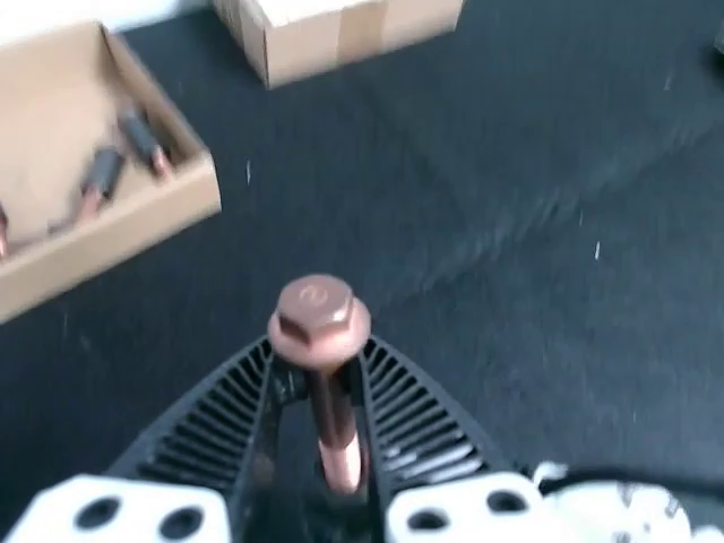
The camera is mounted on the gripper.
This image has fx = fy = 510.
Tell me the distance between the camera and the surface at (327, 36).
A) 356mm B) 1020mm C) 603mm D) 1726mm
A
Straight-line distance, the surface at (373, 436) to the surface at (196, 379)?
A) 970mm B) 202mm C) 443mm D) 2124mm
B
Where along the depth axis is the surface at (710, 440), counting from the camera?
A) 286mm B) 131mm C) 27mm D) 60mm
A
Is the surface at (373, 436) nearer to the camera than the surface at (681, 60), or the other way round?
A) the surface at (681, 60) B) the surface at (373, 436)
B
